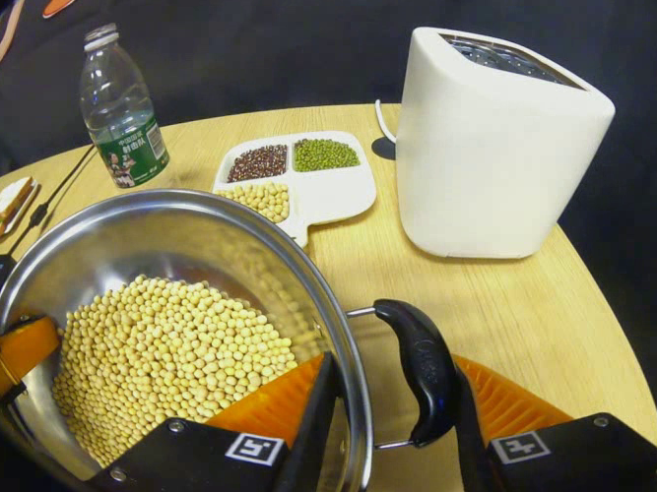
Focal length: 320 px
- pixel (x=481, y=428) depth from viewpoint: 3 inches
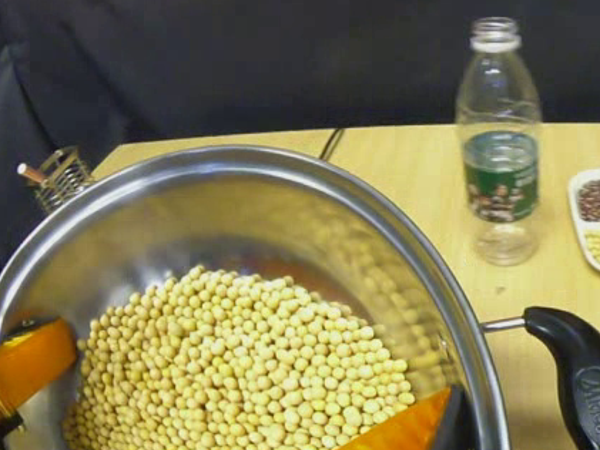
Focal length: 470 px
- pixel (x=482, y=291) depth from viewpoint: 14 inches
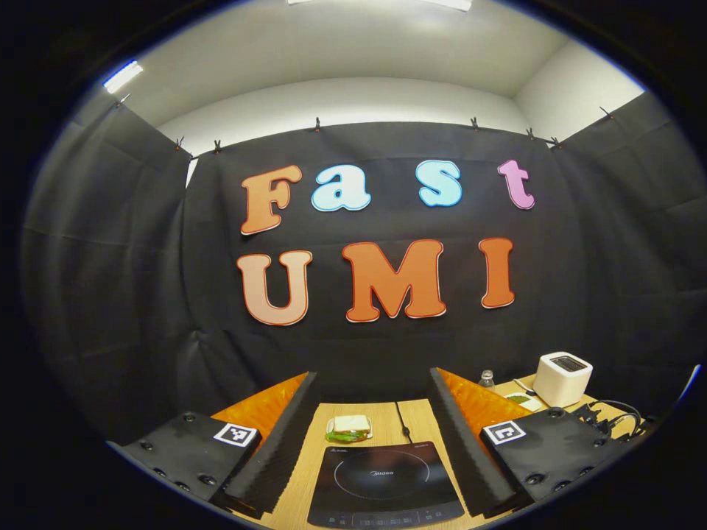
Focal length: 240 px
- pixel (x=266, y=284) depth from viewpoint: 30 inches
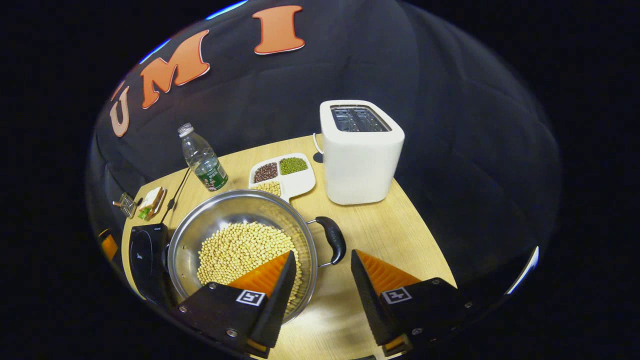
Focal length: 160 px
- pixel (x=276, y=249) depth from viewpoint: 10 inches
